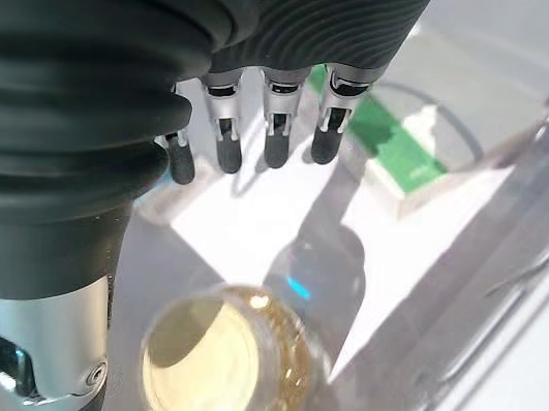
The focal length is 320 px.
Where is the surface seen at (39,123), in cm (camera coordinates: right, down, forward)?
(-3.2, -1.1, 4.2)

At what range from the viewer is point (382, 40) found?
0.280ft

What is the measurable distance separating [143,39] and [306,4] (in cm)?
3.9

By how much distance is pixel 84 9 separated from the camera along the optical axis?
3.9 cm

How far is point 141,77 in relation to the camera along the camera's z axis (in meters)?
0.051

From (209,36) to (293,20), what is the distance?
2.5 centimetres

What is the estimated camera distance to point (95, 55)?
0.043 metres

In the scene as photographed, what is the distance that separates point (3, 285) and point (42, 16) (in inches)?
1.71

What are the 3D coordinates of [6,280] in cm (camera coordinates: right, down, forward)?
(-4.6, 1.3, 5.1)

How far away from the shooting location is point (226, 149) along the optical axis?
0.139m

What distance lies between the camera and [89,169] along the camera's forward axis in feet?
0.165

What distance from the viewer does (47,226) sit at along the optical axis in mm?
50

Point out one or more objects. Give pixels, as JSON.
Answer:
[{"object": "little jar", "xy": [225, 366]}]

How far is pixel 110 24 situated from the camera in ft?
0.139

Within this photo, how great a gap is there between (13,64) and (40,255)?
0.030 m

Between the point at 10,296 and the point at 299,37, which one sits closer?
the point at 10,296

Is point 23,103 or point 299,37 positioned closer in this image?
point 23,103
